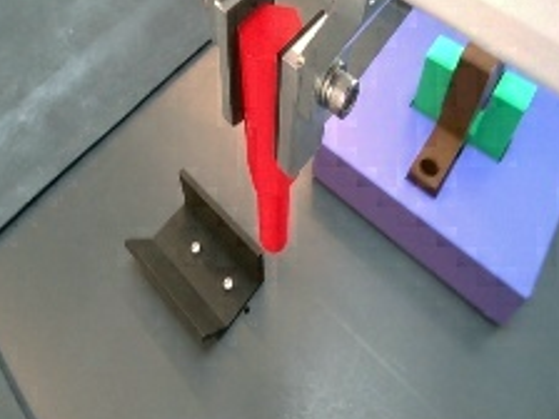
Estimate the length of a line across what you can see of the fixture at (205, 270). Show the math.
Physical size ≈ 12.0 cm
Edge pixels: (162, 227), (244, 308)
Size in pixels = √((244 − 162)² + (308 − 227)²) = 115 px
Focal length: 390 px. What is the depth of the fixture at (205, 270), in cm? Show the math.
Depth = focal length × physical size / size in pixels = 390 × 12.0 / 115 = 40.7 cm
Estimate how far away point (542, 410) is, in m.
0.35
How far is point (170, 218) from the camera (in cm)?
45.2
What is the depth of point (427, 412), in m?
0.35
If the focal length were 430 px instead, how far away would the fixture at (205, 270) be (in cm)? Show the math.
Depth = focal length × physical size / size in pixels = 430 × 12.0 / 115 = 44.9 cm
